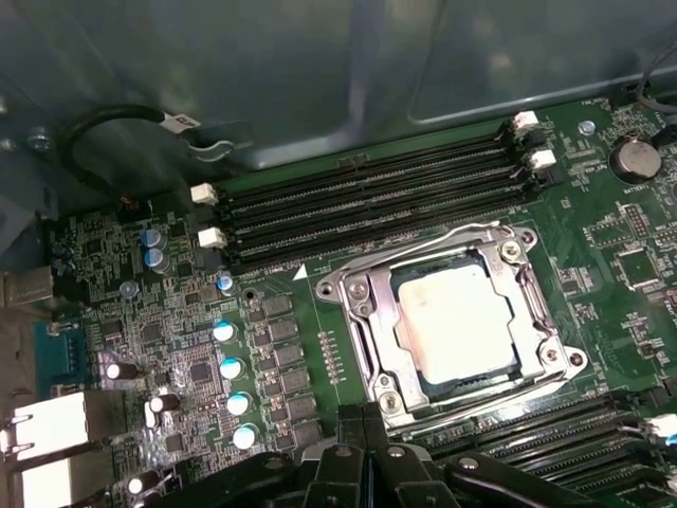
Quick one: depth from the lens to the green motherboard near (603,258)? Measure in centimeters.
18.9

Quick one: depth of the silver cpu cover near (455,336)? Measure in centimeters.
17.0

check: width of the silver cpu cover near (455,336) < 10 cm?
yes

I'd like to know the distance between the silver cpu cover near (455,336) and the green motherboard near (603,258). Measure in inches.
3.2

